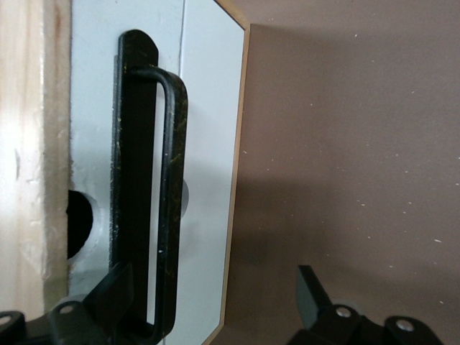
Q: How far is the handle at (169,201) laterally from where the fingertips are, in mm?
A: left: 24 mm
